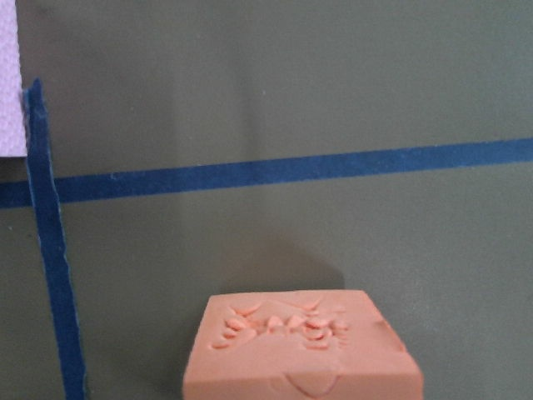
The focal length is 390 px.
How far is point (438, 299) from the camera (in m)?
0.169
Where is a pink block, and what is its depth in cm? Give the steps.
Pixel: (304, 345)
Opposite edges: (194, 345), (403, 345)
Apparent span = 403 − 194 = 209 px
Actual span ≈ 6.0 cm
Distance from the camera = focal length × actual span / apparent span = 390 × 6.0 / 209 = 11.2 cm
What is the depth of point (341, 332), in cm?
11.8
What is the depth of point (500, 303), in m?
0.172
